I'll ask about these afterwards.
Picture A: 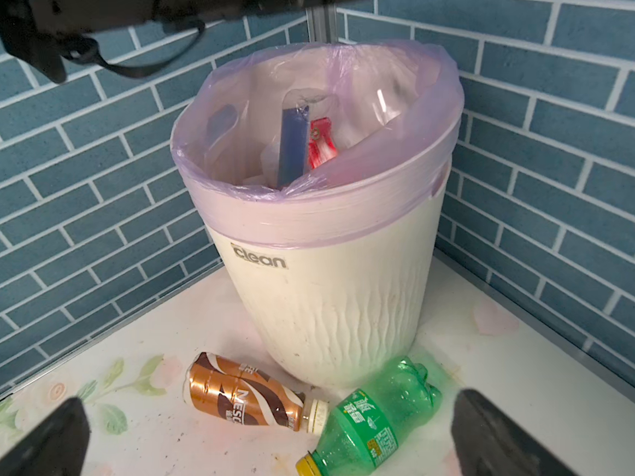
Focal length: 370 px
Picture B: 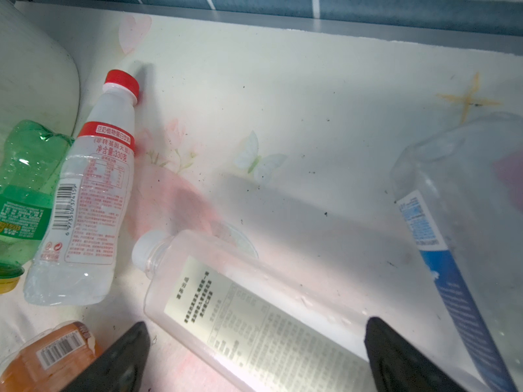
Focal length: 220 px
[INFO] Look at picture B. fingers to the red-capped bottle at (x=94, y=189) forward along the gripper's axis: 107 mm.
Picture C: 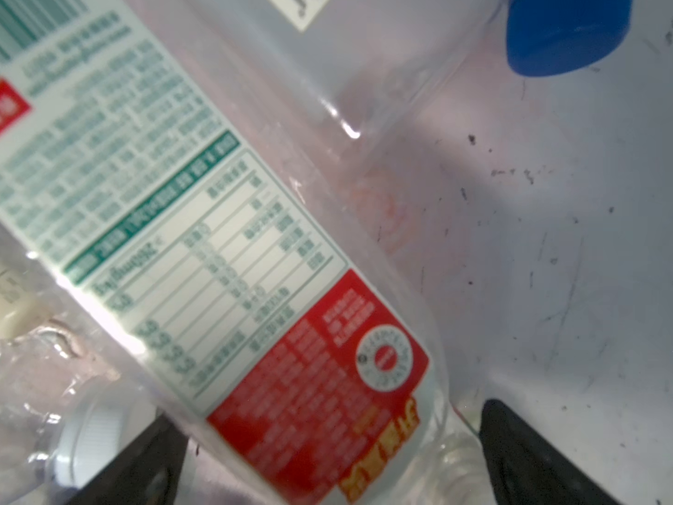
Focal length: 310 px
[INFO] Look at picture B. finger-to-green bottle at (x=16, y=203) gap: 245 mm.
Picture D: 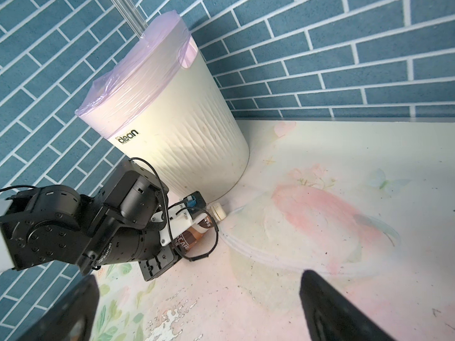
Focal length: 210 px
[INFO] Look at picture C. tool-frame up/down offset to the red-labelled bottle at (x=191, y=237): Up: 60 mm.
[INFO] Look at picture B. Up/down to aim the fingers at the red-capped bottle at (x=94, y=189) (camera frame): Up.
